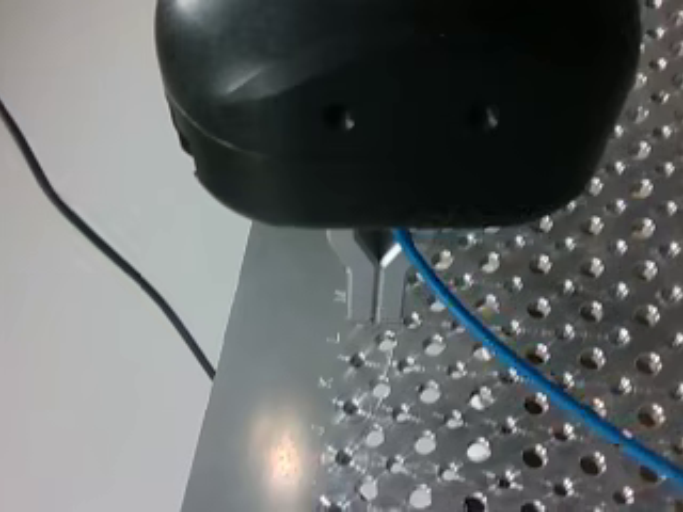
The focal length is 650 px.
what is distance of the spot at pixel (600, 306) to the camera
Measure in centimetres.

26.2 cm

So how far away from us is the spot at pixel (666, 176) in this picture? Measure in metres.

0.284 m

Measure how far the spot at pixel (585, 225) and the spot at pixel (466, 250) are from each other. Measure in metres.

0.051 m

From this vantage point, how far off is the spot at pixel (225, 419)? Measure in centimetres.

26.8 cm

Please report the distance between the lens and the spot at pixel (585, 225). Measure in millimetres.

280 mm

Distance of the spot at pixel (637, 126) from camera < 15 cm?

nope

